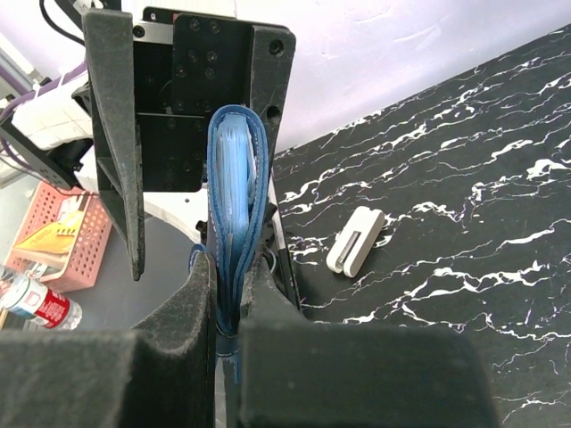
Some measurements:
Which would the camera see as farther away: pixel (451, 73) or pixel (150, 319)? Answer: Pixel (451, 73) is farther.
So how far away from us is pixel (310, 29) in this picture? Answer: 648 millimeters.
Tell me how far it is between pixel (150, 319) and pixel (401, 82). Answer: It's about 751 millimeters.
How much more distant from the viewpoint is pixel (179, 263) than pixel (322, 287)? Answer: About 144 millimeters.
Work out how far pixel (310, 29) is from pixel (136, 399). Answer: Best guess: 697 millimeters.
Report the depth value at pixel (401, 82). Answer: It's about 739 millimeters away.
